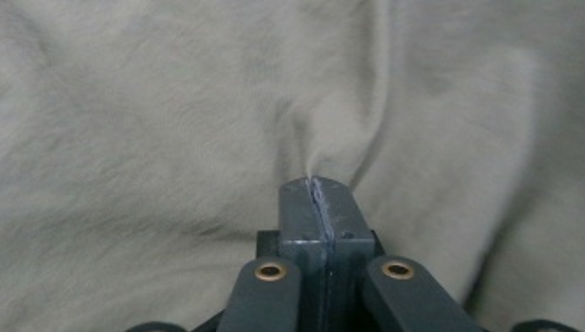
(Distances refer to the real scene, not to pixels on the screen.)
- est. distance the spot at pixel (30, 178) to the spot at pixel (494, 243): 165 mm.
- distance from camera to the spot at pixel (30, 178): 132 mm.
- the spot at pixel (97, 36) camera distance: 159 mm.
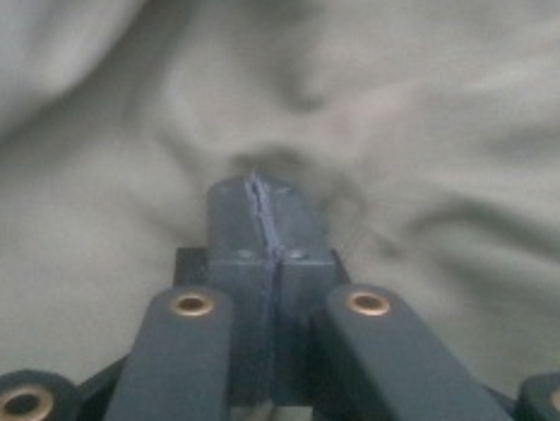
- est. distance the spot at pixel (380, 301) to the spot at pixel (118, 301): 83 mm.
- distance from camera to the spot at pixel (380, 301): 80 mm.
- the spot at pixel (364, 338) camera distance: 70 mm.
